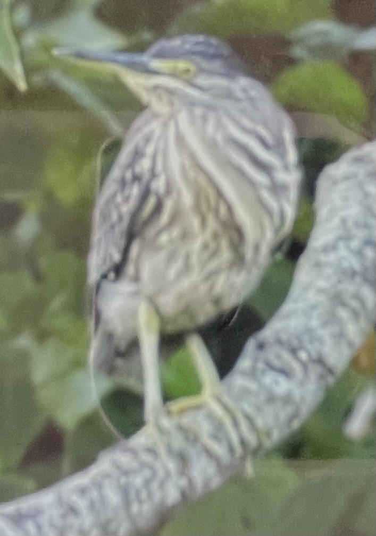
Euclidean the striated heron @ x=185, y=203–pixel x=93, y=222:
6.2 centimetres.
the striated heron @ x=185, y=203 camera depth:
57.7 centimetres.
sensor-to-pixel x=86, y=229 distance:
59.3 centimetres.
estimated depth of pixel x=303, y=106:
59.5 centimetres.
